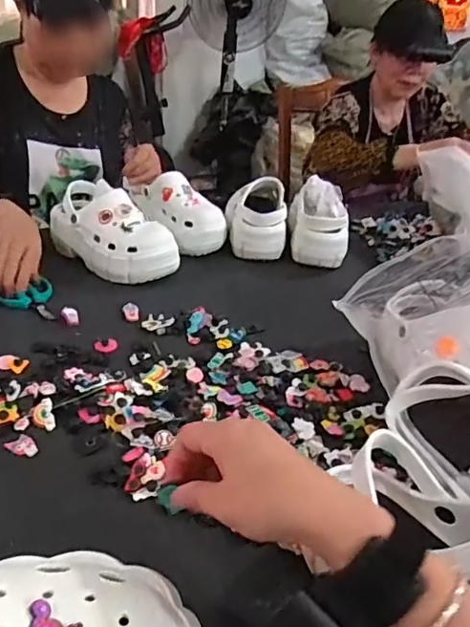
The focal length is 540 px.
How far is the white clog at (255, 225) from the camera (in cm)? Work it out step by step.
Edges: (265, 176), (264, 261)
True span ≈ 16.2 cm
Apparent span = √((265 − 264)² + (261 − 176)²) = 85 px
Distance from the camera = focal length × true span ÷ apparent span = 540 × 16.2 ÷ 85 = 102.9 cm
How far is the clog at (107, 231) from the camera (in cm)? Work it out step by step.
Edges: (62, 197), (177, 270)
True span ≈ 22.5 cm
Apparent span = √((177 − 62)² + (270 − 197)²) = 136 px
Distance from the camera = focal length × true span ÷ apparent span = 540 × 22.5 ÷ 136 = 89.3 cm
